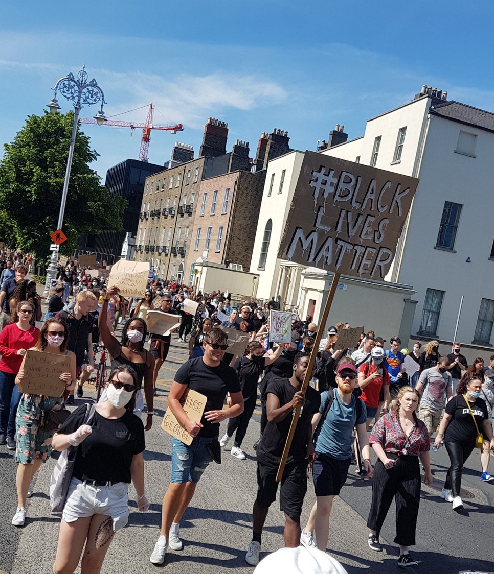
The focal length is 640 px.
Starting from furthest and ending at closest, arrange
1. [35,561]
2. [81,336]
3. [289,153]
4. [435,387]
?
[289,153], [435,387], [81,336], [35,561]

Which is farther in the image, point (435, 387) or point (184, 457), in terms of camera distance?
point (435, 387)

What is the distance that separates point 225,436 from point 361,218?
15.5ft

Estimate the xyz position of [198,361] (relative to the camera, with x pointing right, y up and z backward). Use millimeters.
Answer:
(-445, -679, -5803)

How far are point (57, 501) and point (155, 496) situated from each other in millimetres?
2840

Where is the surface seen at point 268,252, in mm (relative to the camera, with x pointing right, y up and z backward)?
(1393, 2264, -41806)

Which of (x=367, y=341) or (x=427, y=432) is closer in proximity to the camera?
(x=427, y=432)

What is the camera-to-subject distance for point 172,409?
5.63 meters

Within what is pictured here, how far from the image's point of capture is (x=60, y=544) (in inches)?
162

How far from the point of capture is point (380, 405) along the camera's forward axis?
1189 centimetres

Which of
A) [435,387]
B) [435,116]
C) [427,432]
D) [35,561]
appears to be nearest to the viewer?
[35,561]

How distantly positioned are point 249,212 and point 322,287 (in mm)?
18427

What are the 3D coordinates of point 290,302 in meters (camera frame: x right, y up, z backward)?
(2.45, -0.89, -36.11)

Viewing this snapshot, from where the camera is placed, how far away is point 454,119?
29750 mm

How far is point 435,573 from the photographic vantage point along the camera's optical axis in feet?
20.2

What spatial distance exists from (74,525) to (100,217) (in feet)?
137

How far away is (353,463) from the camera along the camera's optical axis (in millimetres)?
10393

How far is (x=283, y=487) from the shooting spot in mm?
5667

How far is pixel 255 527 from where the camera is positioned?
5706 millimetres

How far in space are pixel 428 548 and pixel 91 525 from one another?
166 inches

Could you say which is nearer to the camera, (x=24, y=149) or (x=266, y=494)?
(x=266, y=494)

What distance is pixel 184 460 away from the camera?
18.1 feet

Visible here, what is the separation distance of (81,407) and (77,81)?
24.9 meters
